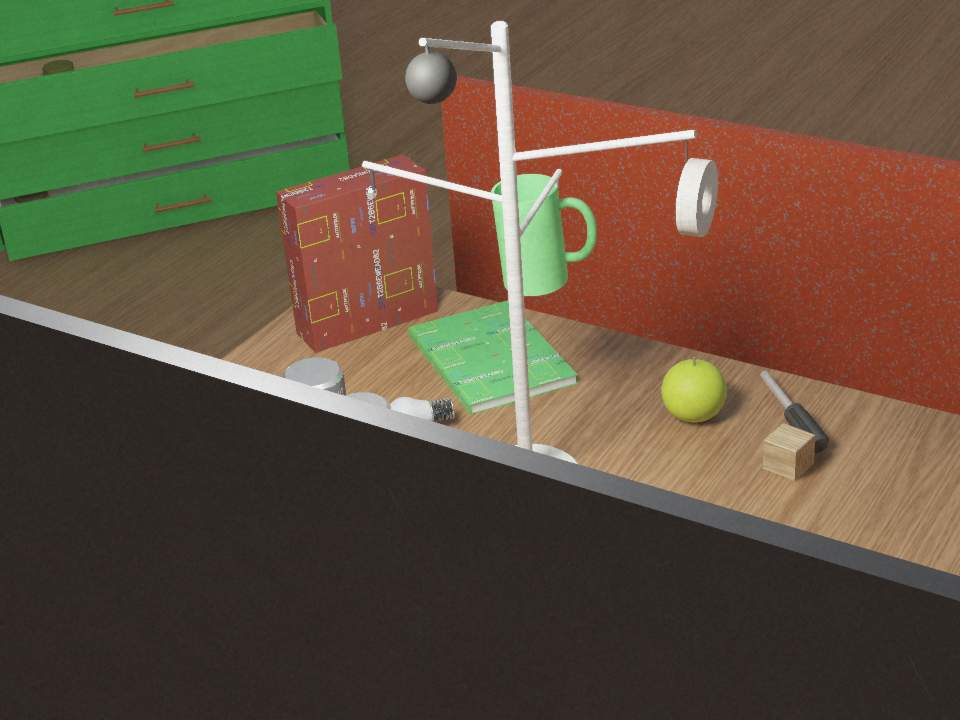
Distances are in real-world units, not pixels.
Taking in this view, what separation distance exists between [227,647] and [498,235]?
0.609m

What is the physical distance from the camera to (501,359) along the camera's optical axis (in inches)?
75.75

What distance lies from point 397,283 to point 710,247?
0.461m

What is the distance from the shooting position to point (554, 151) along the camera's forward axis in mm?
1500

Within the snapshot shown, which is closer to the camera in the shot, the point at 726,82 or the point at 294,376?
the point at 294,376

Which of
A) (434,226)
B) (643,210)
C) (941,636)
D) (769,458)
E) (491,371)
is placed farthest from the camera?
(434,226)

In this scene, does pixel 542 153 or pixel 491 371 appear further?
pixel 491 371

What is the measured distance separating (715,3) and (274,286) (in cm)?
196.7

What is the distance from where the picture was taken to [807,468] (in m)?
1.717

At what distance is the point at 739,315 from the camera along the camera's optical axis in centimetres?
222.2

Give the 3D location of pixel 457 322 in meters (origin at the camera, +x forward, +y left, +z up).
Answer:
(2.005, 0.028, 0.047)

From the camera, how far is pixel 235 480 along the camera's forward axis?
1.140 metres

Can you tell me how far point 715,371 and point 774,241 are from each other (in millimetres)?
410

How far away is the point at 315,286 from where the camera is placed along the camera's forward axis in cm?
194.6

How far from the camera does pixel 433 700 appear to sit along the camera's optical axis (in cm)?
114.3

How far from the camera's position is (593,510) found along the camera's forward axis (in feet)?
3.169

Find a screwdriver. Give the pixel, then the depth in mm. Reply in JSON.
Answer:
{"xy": [797, 414], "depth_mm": 1767}

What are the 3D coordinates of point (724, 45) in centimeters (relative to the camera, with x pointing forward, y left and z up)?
(450.5, -68.5, 88.1)
